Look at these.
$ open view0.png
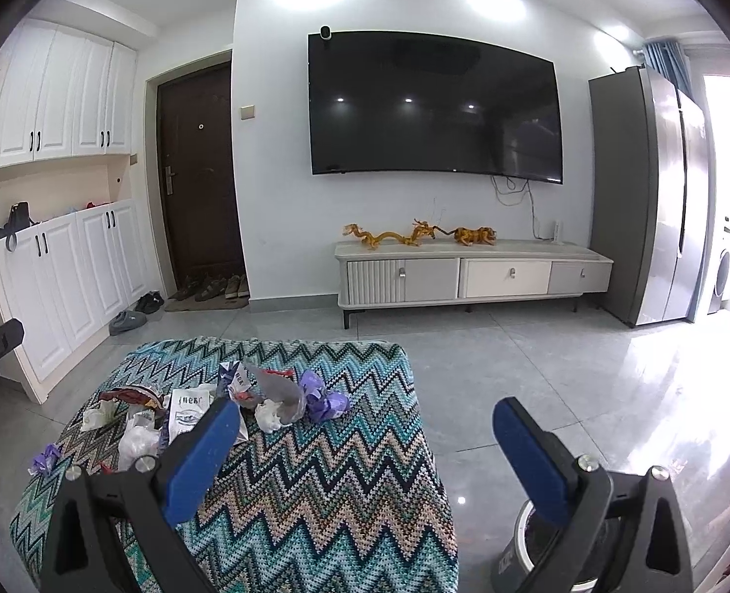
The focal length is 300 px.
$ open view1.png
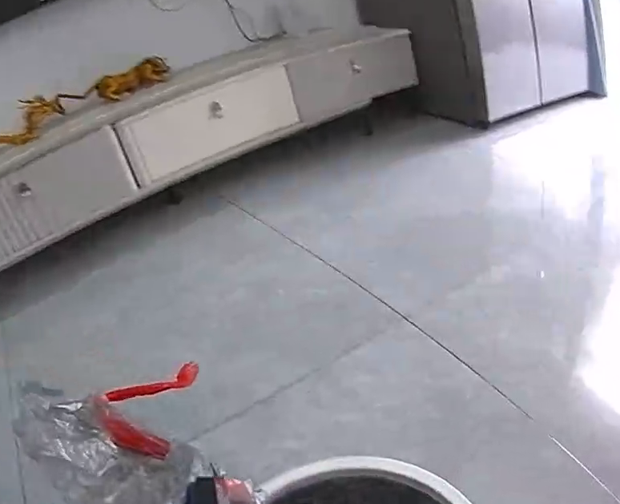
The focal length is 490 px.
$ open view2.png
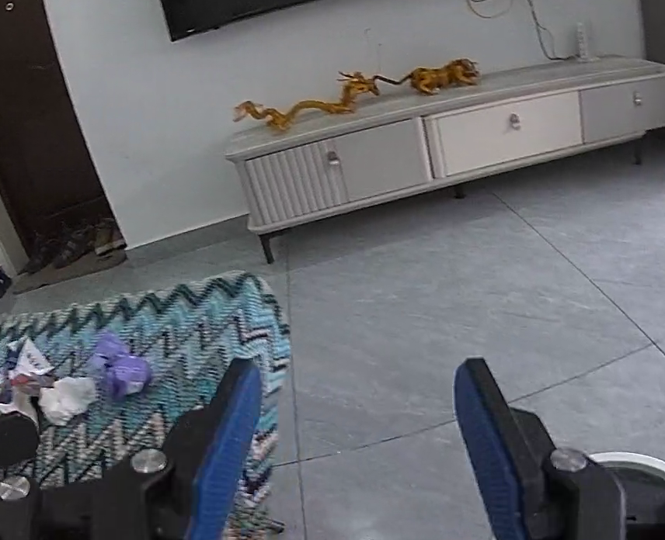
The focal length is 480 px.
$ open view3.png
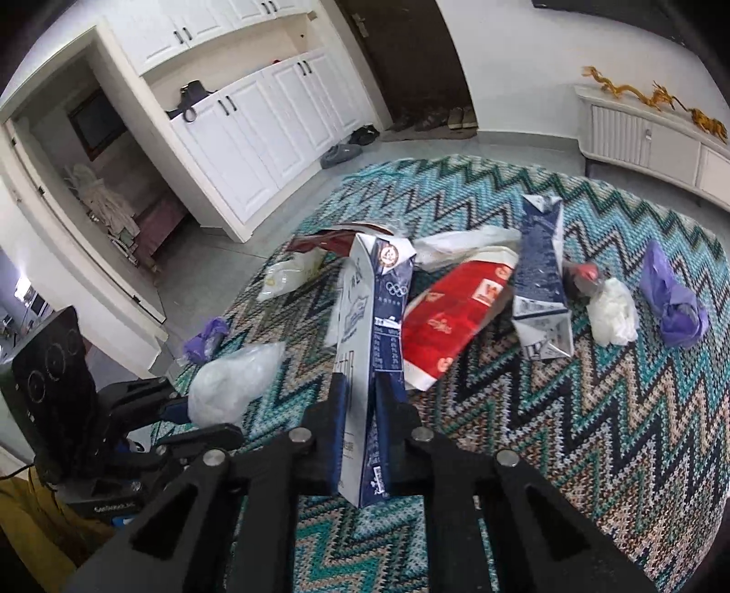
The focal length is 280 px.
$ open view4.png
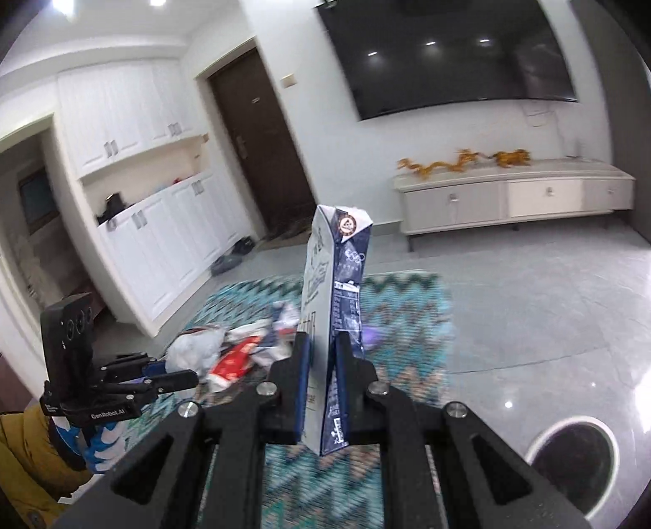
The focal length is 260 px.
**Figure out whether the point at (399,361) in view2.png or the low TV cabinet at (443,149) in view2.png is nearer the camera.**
point at (399,361) in view2.png

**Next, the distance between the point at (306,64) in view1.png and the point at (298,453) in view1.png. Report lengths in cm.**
130

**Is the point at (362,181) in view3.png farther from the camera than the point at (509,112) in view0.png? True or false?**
false

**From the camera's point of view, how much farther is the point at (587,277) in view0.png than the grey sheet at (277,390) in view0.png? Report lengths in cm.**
119

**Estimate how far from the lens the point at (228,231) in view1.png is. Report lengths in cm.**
137

